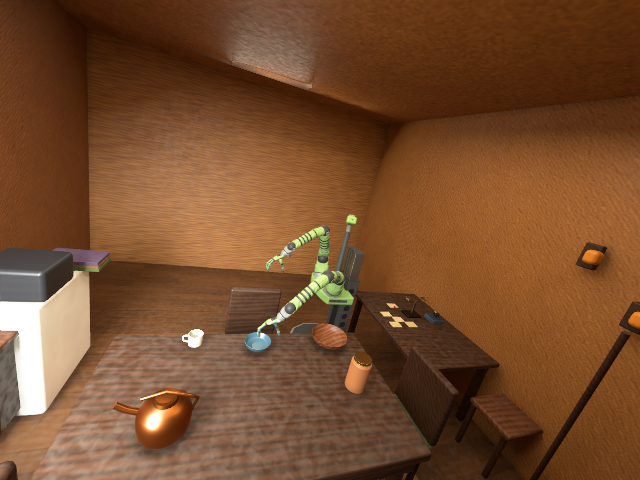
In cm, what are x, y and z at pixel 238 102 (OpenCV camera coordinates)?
(-116.9, -197.2, 383.0)

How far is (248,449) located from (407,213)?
341.9 centimetres

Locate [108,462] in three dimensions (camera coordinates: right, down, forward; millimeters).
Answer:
(-836, 880, 1056)

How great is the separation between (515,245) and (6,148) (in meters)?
4.46

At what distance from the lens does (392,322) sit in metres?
2.64

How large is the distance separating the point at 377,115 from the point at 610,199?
10.084 ft

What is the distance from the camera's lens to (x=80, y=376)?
217.2cm

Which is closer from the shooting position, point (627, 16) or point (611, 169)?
point (627, 16)

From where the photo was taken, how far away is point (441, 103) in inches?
114.63

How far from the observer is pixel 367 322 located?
3937mm

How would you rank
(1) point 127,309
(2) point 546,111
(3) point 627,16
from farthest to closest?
(1) point 127,309, (2) point 546,111, (3) point 627,16

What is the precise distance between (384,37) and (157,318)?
11.271 ft

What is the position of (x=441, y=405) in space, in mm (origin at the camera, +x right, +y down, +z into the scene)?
(783, 1066, 1721)

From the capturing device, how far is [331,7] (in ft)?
5.30

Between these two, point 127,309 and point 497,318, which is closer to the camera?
point 497,318

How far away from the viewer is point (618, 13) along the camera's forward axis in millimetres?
1168

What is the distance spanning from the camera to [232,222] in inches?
171.69

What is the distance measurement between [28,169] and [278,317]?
9.084 feet

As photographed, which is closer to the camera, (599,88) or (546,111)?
(599,88)

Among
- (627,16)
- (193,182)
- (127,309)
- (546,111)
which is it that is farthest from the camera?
(193,182)

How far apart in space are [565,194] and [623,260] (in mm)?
613

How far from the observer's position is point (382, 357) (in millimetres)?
3248

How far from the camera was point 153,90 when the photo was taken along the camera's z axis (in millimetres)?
3495
